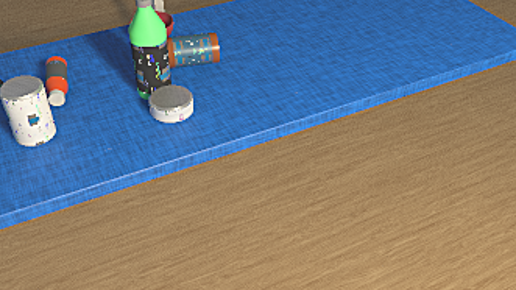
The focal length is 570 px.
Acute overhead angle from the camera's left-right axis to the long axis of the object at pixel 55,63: 75 degrees
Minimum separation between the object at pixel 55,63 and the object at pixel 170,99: 17cm
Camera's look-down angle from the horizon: 41 degrees
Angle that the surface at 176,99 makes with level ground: 2 degrees
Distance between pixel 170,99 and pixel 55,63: 27cm
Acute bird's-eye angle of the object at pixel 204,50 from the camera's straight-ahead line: 76 degrees
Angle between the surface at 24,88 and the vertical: 88 degrees
